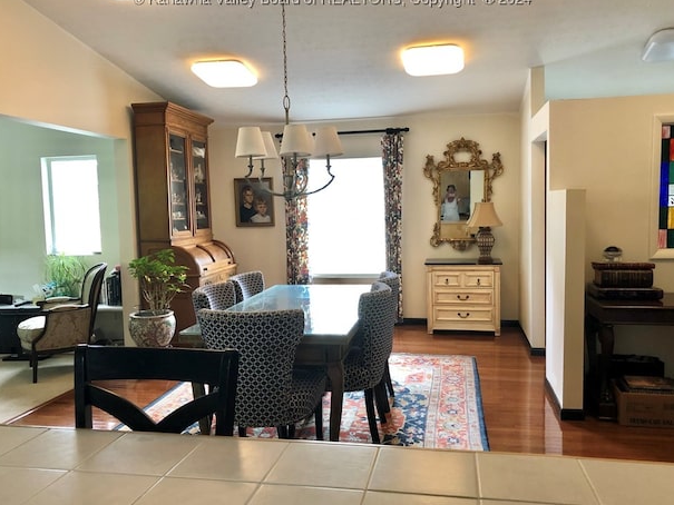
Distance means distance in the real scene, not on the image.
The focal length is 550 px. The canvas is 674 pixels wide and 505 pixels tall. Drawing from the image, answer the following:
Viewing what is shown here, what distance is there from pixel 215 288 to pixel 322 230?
3.15m

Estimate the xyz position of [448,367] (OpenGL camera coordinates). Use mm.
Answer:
(960, -995, -4738)

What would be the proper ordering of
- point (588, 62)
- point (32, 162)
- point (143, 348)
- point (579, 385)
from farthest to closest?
point (32, 162) → point (588, 62) → point (579, 385) → point (143, 348)

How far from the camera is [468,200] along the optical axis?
20.2ft

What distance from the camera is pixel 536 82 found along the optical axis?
15.7 feet

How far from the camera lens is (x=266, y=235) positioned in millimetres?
6662

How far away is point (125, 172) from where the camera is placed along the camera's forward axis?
5.17 m

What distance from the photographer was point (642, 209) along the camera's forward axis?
3834 millimetres

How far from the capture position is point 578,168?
12.9 feet

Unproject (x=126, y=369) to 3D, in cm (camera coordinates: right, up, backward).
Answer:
(-52, -29, -134)

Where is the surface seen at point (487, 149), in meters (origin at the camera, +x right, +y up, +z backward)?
(1.66, 1.14, -6.09)

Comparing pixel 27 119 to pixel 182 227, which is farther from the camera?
pixel 182 227

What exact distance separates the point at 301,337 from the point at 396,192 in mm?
3832

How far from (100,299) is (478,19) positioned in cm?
449

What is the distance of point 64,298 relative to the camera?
213 inches

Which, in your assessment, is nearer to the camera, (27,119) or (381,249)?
(27,119)

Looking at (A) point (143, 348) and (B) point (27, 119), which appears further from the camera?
(B) point (27, 119)

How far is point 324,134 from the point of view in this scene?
3320 millimetres

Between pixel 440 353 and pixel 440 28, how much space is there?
2.89 meters

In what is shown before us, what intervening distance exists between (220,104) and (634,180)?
3.99 meters

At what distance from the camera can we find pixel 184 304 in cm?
536

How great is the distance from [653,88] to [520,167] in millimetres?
1395

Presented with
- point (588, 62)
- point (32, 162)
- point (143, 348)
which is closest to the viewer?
point (143, 348)
